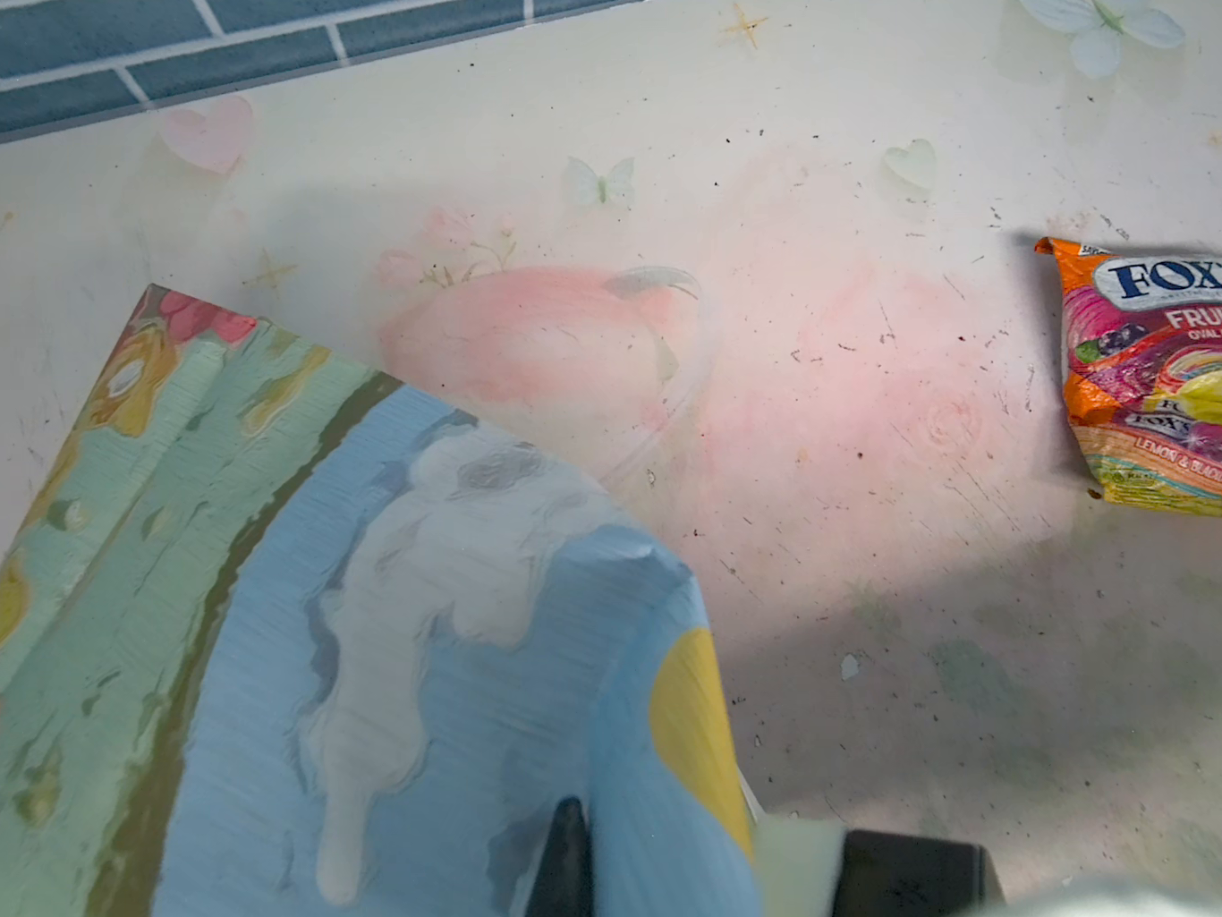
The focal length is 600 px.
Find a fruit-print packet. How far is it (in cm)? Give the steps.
Location: (1180, 386)
Edges: (1157, 254), (1206, 514)
Size in the image = √((1206 - 1157)² + (514 - 254)²) = 265 px
True size ≈ 13.7 cm
Distance from the camera = focal length × true size / size in the image = 600 × 13.7 / 265 = 31.0 cm
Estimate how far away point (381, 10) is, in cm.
37.2
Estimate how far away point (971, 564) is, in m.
0.33
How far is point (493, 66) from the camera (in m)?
0.37
